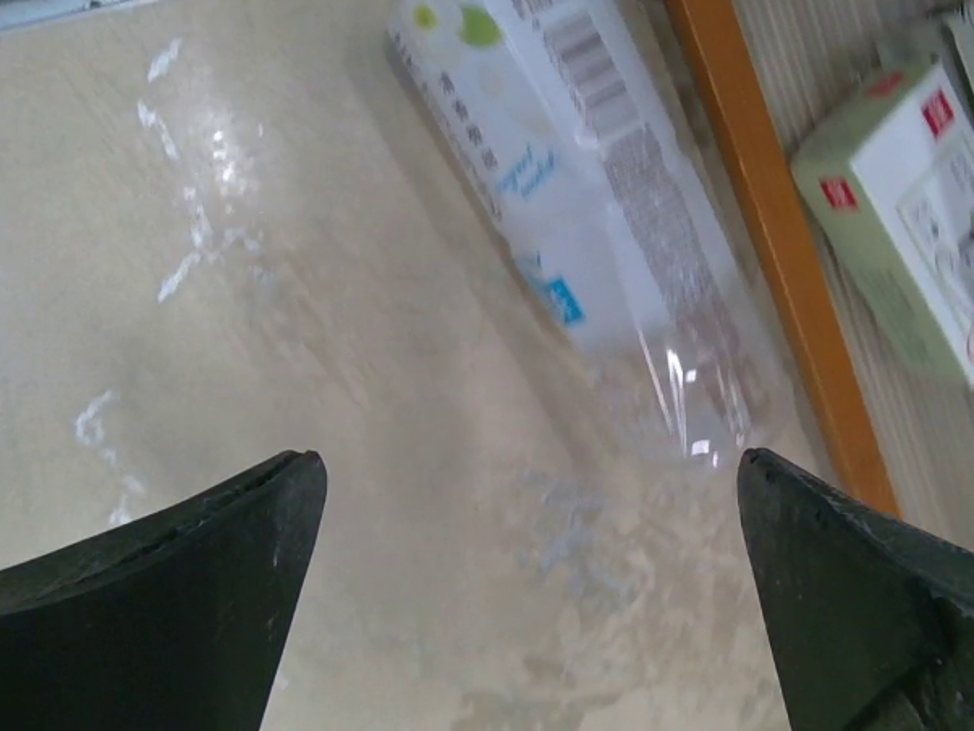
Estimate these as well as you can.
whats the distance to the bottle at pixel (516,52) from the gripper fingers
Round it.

Distance is 10 centimetres.

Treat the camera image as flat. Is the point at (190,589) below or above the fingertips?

In the camera image, the point at (190,589) is below the fingertips.

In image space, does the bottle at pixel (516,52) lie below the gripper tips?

No.

